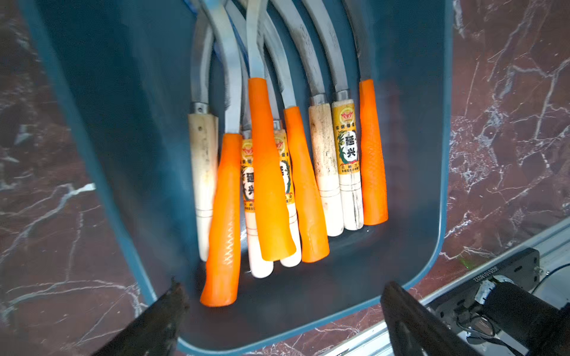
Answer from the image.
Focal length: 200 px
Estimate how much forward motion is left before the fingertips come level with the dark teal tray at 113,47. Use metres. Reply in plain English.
The fingertips would draw even with the dark teal tray at 113,47 after a forward move of 0.105 metres.
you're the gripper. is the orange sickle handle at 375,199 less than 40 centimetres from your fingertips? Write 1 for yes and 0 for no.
1
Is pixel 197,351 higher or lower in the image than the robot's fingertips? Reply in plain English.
In the image, pixel 197,351 appears lower than the robot's fingertips.
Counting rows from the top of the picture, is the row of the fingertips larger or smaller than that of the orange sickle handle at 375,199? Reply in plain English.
The row number is larger for the fingertips.
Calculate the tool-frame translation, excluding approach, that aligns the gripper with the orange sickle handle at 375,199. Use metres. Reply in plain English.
The alignment correction needed for the orange sickle handle at 375,199 in the gripper's own frame is 0.100 metres right and 0.032 metres down.
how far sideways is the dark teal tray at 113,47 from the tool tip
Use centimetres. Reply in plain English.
To line the gripper up with the dark teal tray at 113,47, it needs to move 12.3 centimetres left.
